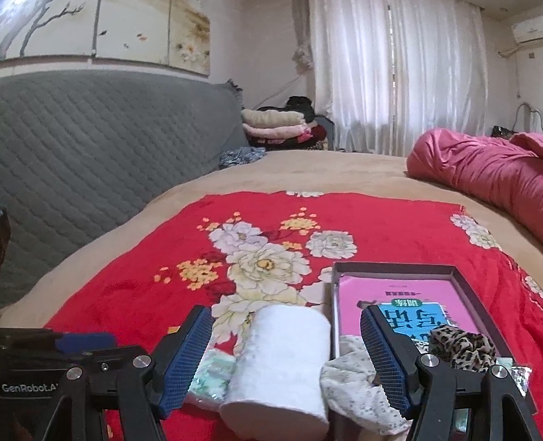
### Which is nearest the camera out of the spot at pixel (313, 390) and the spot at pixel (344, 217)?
the spot at pixel (313, 390)

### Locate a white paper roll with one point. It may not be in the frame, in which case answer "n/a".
(280, 376)

